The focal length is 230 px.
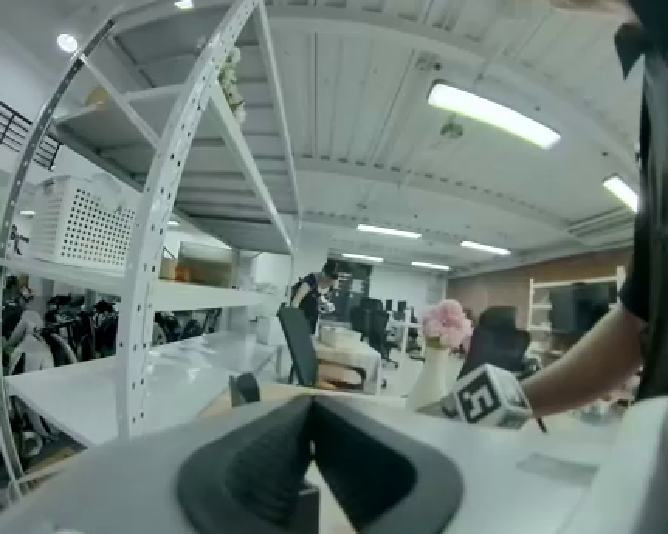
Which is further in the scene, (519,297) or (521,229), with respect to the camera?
(519,297)

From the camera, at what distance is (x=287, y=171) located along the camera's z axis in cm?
148.6

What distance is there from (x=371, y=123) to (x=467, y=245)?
136.29 inches

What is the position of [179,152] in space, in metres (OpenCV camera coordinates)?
(-0.254, -0.198, 0.322)

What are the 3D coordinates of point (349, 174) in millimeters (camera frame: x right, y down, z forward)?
(220, -1241, 3041)

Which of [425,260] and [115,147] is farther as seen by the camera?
[425,260]

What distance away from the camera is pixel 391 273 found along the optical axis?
16.329ft

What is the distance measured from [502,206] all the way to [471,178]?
0.798m

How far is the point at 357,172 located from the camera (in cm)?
305.4

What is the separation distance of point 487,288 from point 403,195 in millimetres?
3073

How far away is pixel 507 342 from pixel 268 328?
1.776 m

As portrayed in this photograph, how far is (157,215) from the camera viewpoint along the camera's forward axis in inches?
11.70

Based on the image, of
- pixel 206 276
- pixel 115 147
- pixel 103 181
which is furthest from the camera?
pixel 206 276

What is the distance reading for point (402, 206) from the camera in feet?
13.738

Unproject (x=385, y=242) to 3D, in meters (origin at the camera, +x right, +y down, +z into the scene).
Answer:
(1.081, -0.526, 4.936)

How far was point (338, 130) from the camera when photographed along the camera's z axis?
247.7cm

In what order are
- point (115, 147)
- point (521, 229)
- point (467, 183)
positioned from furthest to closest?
point (521, 229), point (467, 183), point (115, 147)

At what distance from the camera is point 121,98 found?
0.324 meters

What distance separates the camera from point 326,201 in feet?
14.372

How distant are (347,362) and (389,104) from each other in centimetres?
237.7

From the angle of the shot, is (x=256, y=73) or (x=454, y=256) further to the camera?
(x=454, y=256)

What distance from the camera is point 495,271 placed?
4.983 m

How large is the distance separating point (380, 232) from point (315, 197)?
151.1 centimetres
